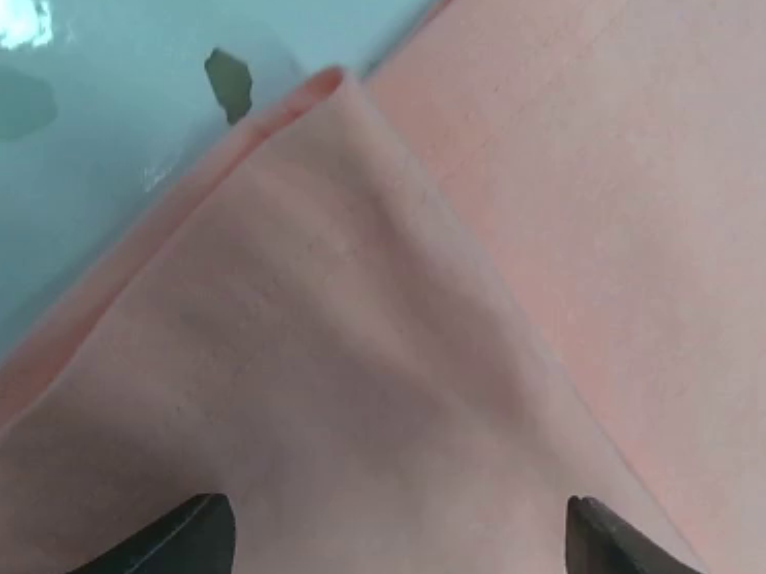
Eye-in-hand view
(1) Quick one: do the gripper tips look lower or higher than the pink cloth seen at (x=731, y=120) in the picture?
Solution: lower
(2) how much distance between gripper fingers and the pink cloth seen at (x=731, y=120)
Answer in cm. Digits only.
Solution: 12.2
